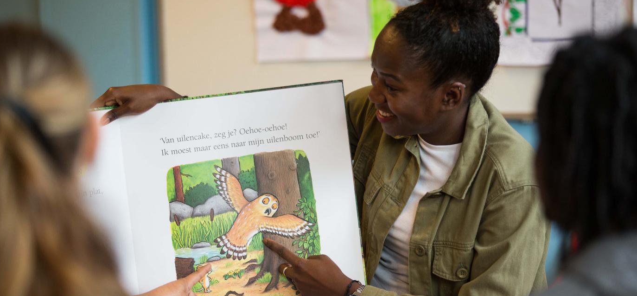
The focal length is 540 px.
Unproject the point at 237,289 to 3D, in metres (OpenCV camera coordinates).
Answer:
(-0.18, 0.32, 1.21)

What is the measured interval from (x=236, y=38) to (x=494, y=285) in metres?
1.41

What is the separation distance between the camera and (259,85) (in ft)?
7.04

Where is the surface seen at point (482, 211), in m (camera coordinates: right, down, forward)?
(0.35, 0.14, 1.17)

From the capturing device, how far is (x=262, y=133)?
1263 mm

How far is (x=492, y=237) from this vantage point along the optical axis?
45.1 inches

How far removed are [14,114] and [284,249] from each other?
768 mm

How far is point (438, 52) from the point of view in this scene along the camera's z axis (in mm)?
1138

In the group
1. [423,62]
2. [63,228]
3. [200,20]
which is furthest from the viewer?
[200,20]

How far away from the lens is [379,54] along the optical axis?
1.19 m

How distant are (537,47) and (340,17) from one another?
86 centimetres

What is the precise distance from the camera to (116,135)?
1.19 metres

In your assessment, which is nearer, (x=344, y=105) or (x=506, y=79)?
(x=344, y=105)

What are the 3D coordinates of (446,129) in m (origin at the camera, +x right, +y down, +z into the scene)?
(0.30, -0.04, 1.26)

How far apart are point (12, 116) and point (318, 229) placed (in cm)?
81

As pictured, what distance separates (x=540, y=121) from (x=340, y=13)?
1520 millimetres

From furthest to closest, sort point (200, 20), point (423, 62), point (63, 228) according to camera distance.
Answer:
point (200, 20), point (423, 62), point (63, 228)

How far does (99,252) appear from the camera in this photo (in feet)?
2.04

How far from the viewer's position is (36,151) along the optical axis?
553 millimetres

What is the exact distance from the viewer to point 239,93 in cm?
126

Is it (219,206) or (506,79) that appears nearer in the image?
(219,206)

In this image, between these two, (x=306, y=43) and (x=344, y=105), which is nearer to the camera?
(x=344, y=105)

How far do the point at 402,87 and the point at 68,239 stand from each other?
2.58 feet
